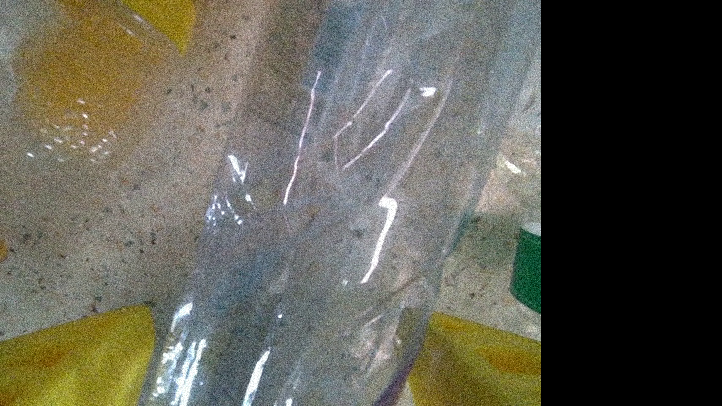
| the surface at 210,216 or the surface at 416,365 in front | The surface at 416,365 |
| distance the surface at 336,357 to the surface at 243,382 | 0.034 m |
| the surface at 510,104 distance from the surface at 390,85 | 0.039 m |
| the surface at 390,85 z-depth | 0.102 m |
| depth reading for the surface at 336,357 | 0.113 m |
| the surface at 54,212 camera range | 0.105 m |
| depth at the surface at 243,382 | 0.114 m |
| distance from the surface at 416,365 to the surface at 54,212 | 0.115 m |
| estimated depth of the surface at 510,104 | 0.103 m |
